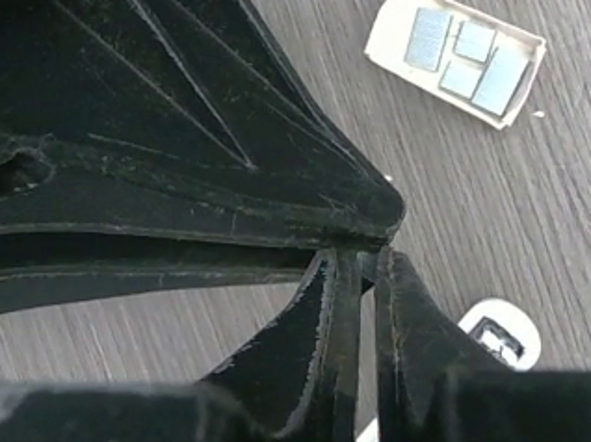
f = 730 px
Q1. Estimate depth: the spot at (78, 117).
Options: 12 centimetres | 24 centimetres
A1. 12 centimetres

Q2. Tell me the distance between the spot at (259, 361) and the spot at (261, 82).
Options: 7 centimetres | 4 centimetres
A2. 7 centimetres

Q3. How far from the camera would you say the spot at (261, 82) is?
Options: 14 centimetres | 34 centimetres | 22 centimetres
A3. 14 centimetres

